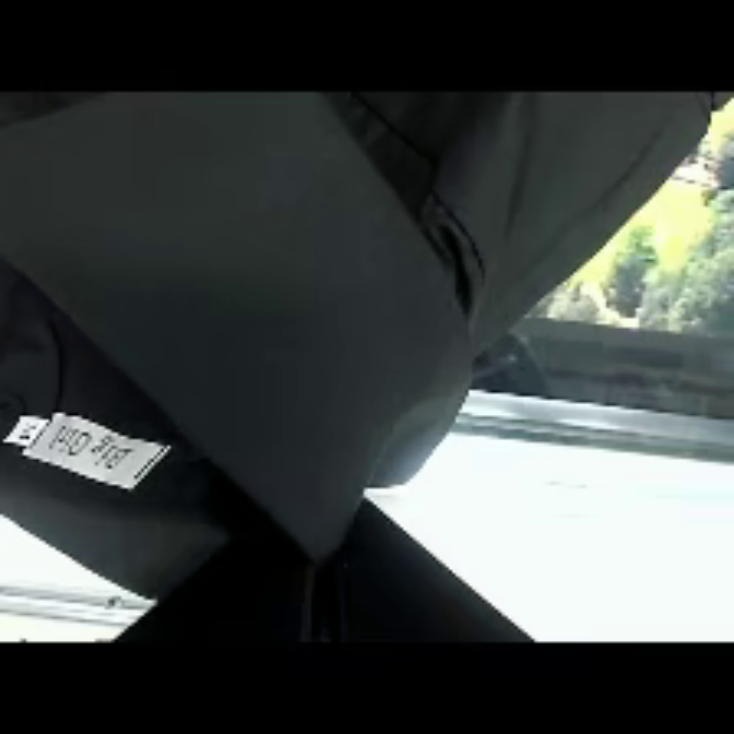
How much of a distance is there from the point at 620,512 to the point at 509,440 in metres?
0.072

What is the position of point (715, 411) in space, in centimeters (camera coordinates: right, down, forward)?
(18.8, 0.2, 35.6)

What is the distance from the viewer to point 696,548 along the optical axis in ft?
1.285

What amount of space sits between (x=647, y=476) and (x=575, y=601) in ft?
0.277

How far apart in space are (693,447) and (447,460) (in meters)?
0.118

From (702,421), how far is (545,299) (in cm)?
10.0

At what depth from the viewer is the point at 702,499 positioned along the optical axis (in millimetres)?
378

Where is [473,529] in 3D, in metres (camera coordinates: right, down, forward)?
(0.082, 0.065, 0.398)

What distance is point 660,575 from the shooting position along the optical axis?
401 mm

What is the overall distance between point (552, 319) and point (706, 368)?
2.97 inches

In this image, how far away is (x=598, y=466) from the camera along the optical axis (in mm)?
375

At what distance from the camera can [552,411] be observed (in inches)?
14.31

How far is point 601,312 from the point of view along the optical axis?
1.114 ft

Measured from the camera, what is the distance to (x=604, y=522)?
15.34 inches

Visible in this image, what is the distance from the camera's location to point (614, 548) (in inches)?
15.61

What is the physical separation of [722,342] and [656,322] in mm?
31

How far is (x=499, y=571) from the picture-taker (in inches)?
16.09

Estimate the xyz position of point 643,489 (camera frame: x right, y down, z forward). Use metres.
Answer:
(0.164, 0.042, 0.379)
